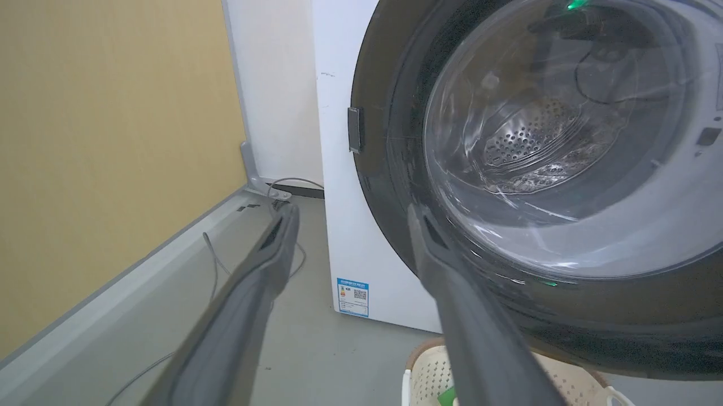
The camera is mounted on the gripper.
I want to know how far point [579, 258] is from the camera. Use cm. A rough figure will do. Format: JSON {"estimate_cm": 41}
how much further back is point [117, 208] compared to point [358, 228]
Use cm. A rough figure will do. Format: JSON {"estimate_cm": 17}
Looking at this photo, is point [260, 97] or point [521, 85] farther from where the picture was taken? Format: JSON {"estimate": "point [260, 97]"}
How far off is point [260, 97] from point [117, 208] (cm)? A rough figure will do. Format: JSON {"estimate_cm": 58}
